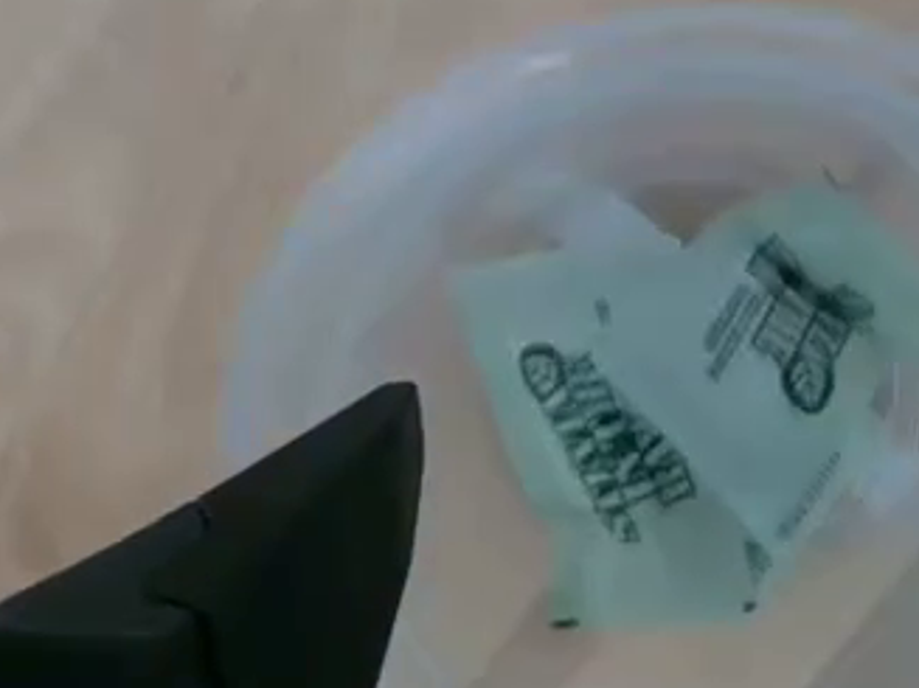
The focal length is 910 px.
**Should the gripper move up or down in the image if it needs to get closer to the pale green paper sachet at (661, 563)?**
down

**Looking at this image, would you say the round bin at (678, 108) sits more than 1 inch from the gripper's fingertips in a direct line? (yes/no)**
yes

